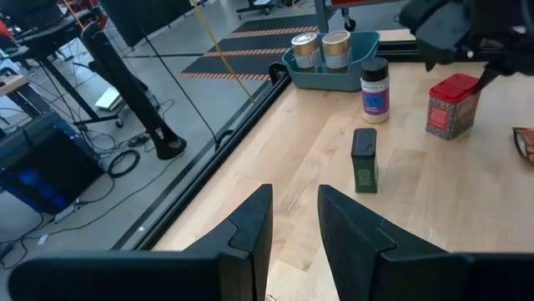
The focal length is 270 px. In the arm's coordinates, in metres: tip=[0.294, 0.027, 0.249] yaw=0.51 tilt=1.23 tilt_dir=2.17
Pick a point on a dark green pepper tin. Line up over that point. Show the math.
Dark green pepper tin: at (365, 159)
Spot straight below the gripper: below the picture
Offset right in the picture: about 0.075 m
Offset up in the picture: about 0.195 m
Picture right, in the arm's axes = (cos(yaw), sin(yaw)) = (cos(0.51), sin(0.51)) = (0.873, 0.488)
Picture up, in the arm's axes = (-sin(yaw), cos(yaw)) = (-0.488, 0.873)
Move = offset right * picture right + offset up * picture up = 0.075 * (0.873, 0.488) + 0.195 * (-0.488, 0.873) = (-0.030, 0.207) m
Goal = tip + move = (0.294, 0.027) + (-0.030, 0.207) = (0.264, 0.234) m
Distance to move = sqrt((-0.030)^2 + 0.207^2) = 0.209 m
Lined up before the move (within 0.02 m)? 0.209 >= 0.02, so no
